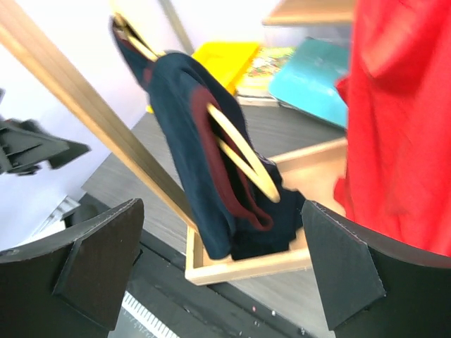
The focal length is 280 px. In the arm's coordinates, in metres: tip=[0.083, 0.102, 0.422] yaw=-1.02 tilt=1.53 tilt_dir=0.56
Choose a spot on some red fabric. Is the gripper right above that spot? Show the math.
Red fabric: at (393, 191)
Going straight down, the gripper lands at: (315, 321)
Gap right in the image ≈ 0.137 m
Gap up in the image ≈ 0.103 m
Image right, in the arm's axes = (cos(yaw), sin(yaw)) = (cos(-1.02), sin(-1.02)) = (0.523, -0.852)
Image up, in the arm's axes = (-sin(yaw), cos(yaw)) = (0.852, 0.523)
Move = gap right × image right + gap up × image up = 0.137 × (0.523, -0.852) + 0.103 × (0.852, 0.523) = (0.159, -0.063) m
New position = tip + move = (0.083, 0.102) + (0.159, -0.063) = (0.242, 0.039) m
Length of the move = √(0.159² + (-0.063)²) = 0.171 m
Lined up (within 0.02 m)? 0.171 ≥ 0.02, so no
